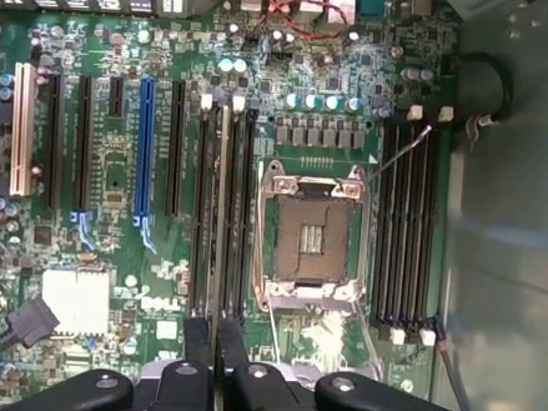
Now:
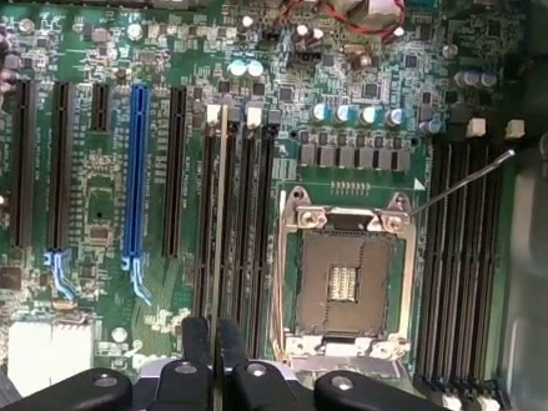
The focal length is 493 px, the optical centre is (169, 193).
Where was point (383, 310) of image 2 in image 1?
[344, 261]
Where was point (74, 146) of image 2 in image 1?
[94, 128]
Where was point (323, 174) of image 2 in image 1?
[295, 150]
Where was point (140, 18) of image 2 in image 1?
[148, 25]
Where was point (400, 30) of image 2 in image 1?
[354, 35]
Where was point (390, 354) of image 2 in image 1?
[349, 296]
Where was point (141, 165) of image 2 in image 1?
[149, 143]
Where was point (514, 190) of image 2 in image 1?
[450, 164]
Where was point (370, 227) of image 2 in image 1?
[333, 194]
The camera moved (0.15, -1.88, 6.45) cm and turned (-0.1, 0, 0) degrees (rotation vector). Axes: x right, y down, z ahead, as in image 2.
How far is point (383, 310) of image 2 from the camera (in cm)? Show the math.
Same point in image 1: (344, 261)
Lens distortion: small
Corrected for the turn = (344, 261) rotated by (0.1, 0, 0) degrees = (344, 260)
Parallax in y = 260 − 310 = -50 px
Pixels from centre = 260 − 193 = 67 px
Depth = (focal length × move down − pixels from centre × move ahead) / parallax = (493 × (-1.88) − 67 × 6.45) / (-50) = (-926.84 − 432.15) / (-50) = -1358.99 / (-50) = 27.2 cm
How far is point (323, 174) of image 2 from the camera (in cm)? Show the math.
Same point in image 1: (295, 150)
Lens distortion: small
Corrected for the turn = (295, 150) rotated by (0.1, 0, 0) degrees = (295, 149)
Parallax in x = 295 − 323 = -28 px
Pixels from centre = 295 − 169 = 126 px
Depth = (focal length × move right − pixels from centre × move ahead) / parallax = (493 × 0.15 − 126 × 6.45) / (-28) = (73.95 − 812.7) / (-28) = -738.75 / (-28) = 26.4 cm
